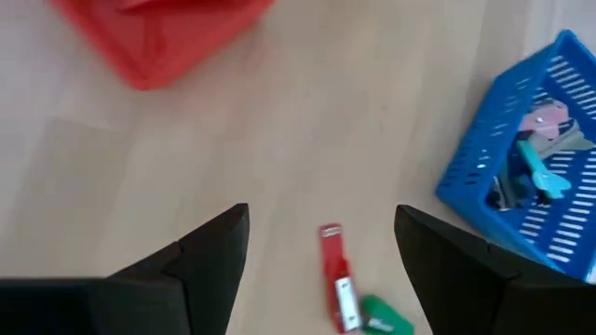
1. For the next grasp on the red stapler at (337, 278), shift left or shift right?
Right
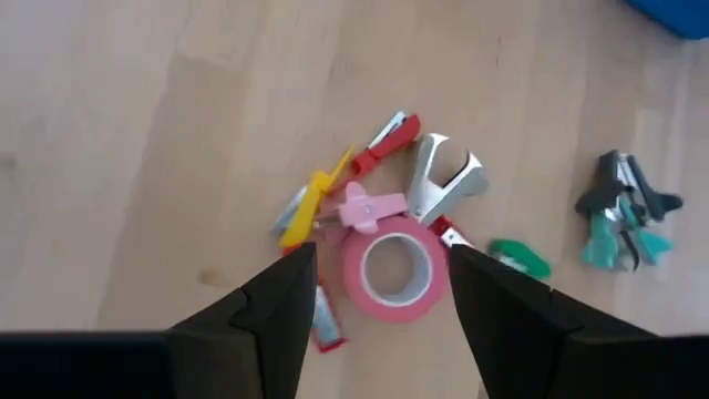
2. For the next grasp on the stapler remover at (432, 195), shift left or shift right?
Right
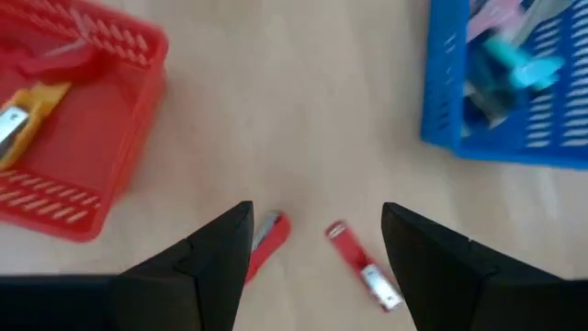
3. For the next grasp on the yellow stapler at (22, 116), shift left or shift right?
Left
